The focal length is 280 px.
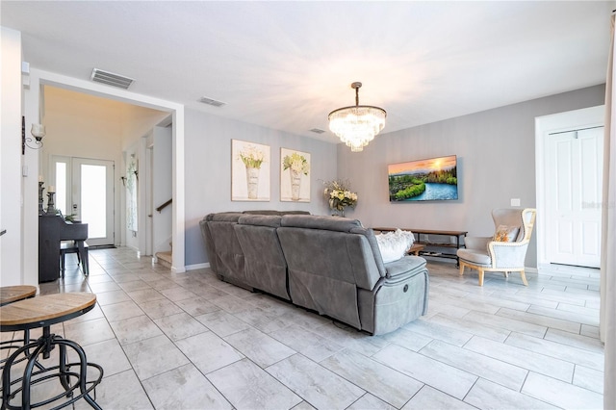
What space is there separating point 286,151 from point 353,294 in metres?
4.49

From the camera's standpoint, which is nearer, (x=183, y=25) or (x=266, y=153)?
(x=183, y=25)

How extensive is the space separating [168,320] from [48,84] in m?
3.45

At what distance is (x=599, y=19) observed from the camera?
2555 mm

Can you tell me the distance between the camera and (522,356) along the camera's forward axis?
204cm

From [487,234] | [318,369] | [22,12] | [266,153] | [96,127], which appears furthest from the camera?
[96,127]

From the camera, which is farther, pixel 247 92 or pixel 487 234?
pixel 487 234

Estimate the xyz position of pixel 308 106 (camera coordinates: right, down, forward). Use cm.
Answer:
(1, -163, 466)

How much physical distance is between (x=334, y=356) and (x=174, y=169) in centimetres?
396

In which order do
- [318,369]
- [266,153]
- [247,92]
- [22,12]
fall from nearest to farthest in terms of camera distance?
[318,369]
[22,12]
[247,92]
[266,153]

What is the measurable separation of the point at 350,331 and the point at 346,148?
546 centimetres

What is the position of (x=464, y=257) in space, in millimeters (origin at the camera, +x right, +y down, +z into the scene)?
(2278, 764, 4109)

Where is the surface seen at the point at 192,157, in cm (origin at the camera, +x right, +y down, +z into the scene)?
(-198, -82, 487)

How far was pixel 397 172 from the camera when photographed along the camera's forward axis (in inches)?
240

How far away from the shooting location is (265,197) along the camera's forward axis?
5.86 metres

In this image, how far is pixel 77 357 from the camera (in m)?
2.07

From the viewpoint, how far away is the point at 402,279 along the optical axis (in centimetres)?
239

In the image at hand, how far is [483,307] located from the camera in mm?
3016

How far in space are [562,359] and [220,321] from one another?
2703 millimetres

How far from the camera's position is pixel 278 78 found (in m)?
3.65

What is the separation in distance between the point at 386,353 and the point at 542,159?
5103 millimetres

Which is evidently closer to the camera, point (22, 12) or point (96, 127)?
point (22, 12)

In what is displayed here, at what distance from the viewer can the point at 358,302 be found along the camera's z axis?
2.31m
